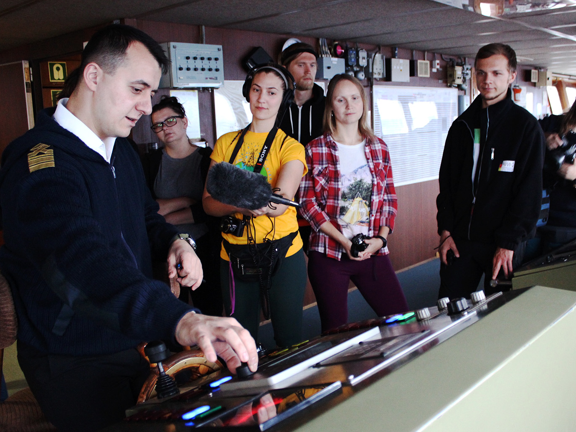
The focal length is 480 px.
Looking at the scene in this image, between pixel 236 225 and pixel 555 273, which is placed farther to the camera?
pixel 236 225

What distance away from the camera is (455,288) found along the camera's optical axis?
2.45 metres

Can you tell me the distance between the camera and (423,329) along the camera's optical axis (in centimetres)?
99

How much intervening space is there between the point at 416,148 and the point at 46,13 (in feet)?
12.7

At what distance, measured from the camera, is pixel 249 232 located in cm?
222

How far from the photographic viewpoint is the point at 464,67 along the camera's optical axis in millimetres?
5770

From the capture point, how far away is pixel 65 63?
4.03m

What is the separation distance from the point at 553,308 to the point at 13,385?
10.6 ft

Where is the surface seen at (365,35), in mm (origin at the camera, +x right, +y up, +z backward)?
(673, 1570, -4177)

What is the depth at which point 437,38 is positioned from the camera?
446cm

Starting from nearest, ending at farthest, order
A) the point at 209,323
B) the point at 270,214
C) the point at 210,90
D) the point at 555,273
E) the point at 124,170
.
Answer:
the point at 209,323 → the point at 124,170 → the point at 555,273 → the point at 270,214 → the point at 210,90

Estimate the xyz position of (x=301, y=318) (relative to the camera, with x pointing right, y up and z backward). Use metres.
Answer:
(0.06, -0.49, -2.26)

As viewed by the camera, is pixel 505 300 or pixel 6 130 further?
pixel 6 130

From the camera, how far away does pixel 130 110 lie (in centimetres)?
124

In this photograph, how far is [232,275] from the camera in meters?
2.25

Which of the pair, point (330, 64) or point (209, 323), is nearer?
point (209, 323)

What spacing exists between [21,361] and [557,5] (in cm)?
368

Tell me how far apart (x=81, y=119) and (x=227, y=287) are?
121cm

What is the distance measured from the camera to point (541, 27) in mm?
4106

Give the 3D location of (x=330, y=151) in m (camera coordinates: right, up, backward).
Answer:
(0.22, 0.34, -2.52)

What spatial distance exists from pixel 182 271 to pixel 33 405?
0.60m

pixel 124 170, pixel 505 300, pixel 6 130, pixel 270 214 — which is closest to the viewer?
pixel 505 300

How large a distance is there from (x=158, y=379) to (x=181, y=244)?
57cm
